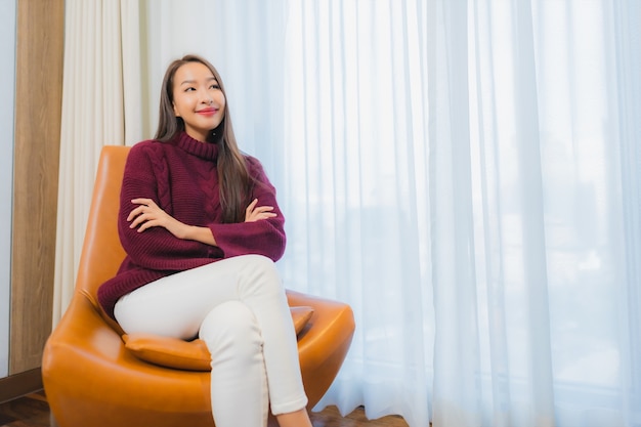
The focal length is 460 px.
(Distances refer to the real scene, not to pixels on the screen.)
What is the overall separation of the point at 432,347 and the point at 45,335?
5.57 feet

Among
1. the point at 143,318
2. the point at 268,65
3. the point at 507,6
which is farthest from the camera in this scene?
the point at 268,65

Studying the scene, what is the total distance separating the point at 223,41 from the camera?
6.23ft

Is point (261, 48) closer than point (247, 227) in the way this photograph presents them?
No

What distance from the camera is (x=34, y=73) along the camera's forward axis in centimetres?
204

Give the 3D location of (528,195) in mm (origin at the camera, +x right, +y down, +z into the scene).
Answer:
(606, -54, 1343)

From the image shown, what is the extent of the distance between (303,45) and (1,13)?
128cm

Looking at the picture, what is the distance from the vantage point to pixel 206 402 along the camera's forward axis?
103 centimetres

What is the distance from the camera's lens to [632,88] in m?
1.26

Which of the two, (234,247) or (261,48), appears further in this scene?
(261,48)

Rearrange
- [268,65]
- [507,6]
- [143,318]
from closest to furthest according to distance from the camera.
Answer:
[143,318] → [507,6] → [268,65]

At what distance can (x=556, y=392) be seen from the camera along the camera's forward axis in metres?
1.37

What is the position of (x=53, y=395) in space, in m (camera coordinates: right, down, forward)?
(-0.58, 0.40, 1.00)

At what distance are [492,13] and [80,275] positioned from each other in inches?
59.9

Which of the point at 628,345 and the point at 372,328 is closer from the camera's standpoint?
the point at 628,345

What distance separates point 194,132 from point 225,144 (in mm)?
132

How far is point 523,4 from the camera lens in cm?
135

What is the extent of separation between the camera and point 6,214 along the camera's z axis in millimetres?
1930

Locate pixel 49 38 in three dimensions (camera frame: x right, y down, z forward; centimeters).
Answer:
(-123, -80, 210)

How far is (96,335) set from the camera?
1162mm

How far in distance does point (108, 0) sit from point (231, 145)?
1.03 metres

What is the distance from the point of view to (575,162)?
1.33m

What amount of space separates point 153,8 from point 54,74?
1.83 feet
